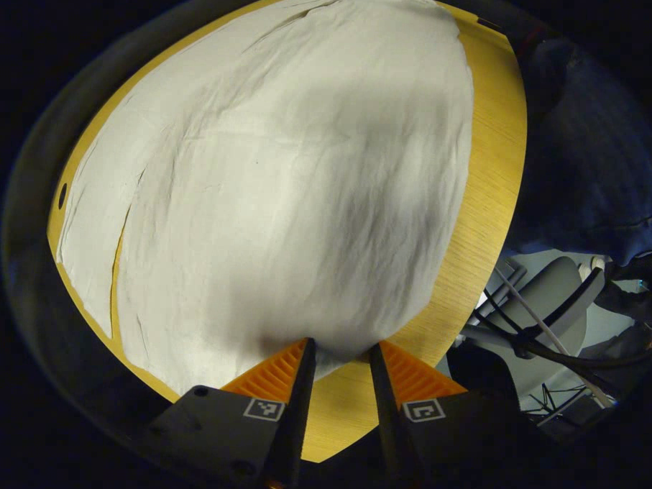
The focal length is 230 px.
Q1. Estimate the distance between the camera and pixel <404, 197>.
[a] 0.22m [b] 0.74m [c] 0.12m [d] 0.40m
A1. c

Q2. Tell me: pixel <218, 119> or pixel <430, 383>, which is nearer the camera?
[a] pixel <218, 119> [b] pixel <430, 383>
A2. b

Q3. distance from camera to pixel <360, 336>?
[a] 0.13m [b] 0.09m
A3. a

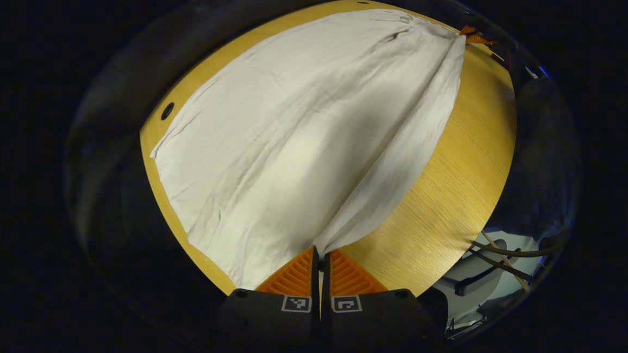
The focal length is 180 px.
Q4. Estimate the distance between the camera and pixel <282, 83>.
[a] 0.19m [b] 0.12m
A4. a

Q5. Tell me: pixel <345, 121> or pixel <214, 170>, which is nearer the camera?
[a] pixel <345, 121> [b] pixel <214, 170>
A5. a

Q6. distance from camera to pixel <379, 171>?
[a] 0.31m [b] 0.15m
A6. b

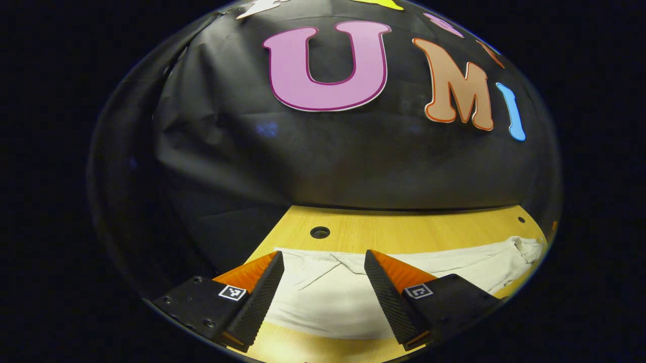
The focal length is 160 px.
Q7. Estimate the distance between the camera and pixel <305, 275>.
[a] 0.27m [b] 0.45m
A7. a

Q8. Tell me: pixel <266, 299> or pixel <251, 224>, which is nearer the camera?
[a] pixel <266, 299> [b] pixel <251, 224>
A8. a

Q9. distance from camera to pixel <316, 292>?
[a] 0.10m [b] 0.35m [c] 0.22m [d] 0.15m
A9. c

